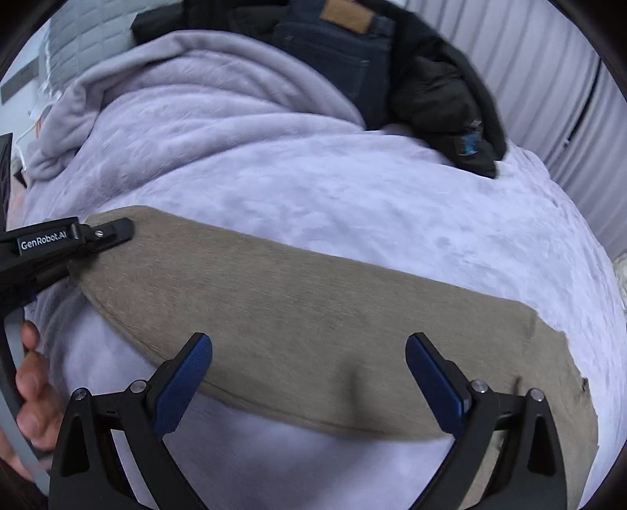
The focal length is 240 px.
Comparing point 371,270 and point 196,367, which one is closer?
point 196,367

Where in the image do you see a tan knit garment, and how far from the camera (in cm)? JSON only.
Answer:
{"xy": [314, 322], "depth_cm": 16.2}

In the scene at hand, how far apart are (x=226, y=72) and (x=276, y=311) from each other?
0.354m

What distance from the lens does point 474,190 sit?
352 mm

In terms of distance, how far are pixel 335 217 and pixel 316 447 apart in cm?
19.3

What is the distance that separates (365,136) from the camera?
35.0cm

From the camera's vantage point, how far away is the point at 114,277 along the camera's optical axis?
5.88 inches

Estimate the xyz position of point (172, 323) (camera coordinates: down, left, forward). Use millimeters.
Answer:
(39, 92, 143)

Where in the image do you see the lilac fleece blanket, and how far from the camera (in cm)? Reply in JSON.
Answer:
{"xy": [314, 187], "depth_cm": 24.6}

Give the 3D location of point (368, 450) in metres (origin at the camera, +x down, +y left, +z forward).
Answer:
(0.116, -0.039, 0.117)

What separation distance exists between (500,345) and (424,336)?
15.4cm

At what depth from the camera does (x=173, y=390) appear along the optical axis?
0.068 m

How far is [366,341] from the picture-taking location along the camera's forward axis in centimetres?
15.9

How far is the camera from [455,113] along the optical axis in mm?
312

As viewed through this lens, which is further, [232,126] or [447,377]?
[232,126]

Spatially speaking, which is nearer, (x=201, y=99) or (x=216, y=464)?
(x=216, y=464)

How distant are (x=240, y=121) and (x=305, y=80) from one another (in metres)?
0.144

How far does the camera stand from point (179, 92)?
0.785ft

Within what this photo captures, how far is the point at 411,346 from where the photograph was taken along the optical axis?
10.5cm
